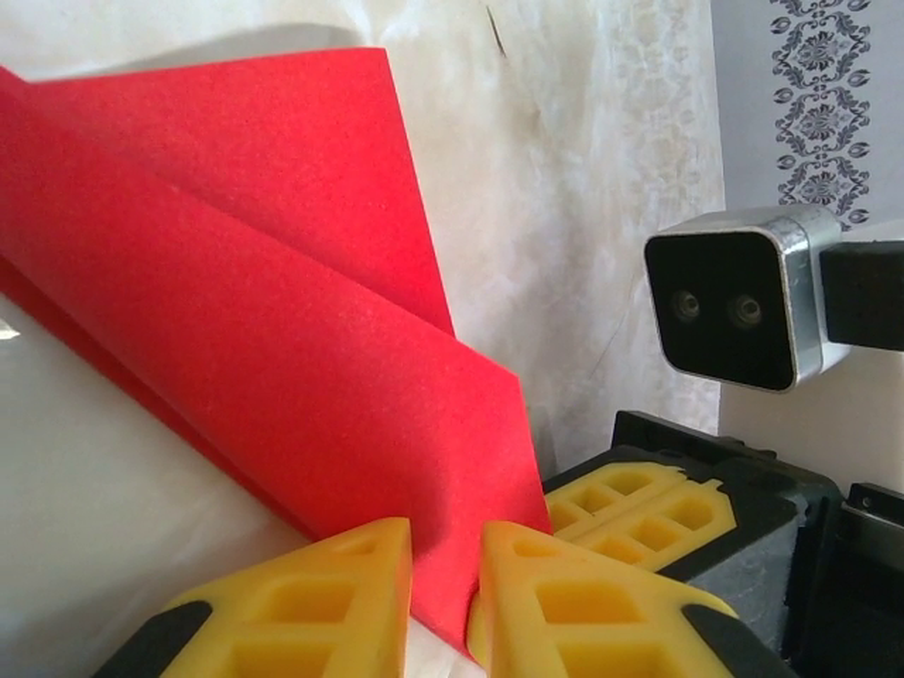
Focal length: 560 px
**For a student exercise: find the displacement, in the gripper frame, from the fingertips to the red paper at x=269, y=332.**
Should be 1.0 inches left, 1.5 inches up and 0.1 inches forward.

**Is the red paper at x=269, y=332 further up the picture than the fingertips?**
Yes.

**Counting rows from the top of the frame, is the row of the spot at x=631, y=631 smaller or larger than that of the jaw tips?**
The row number is larger for the spot at x=631, y=631.

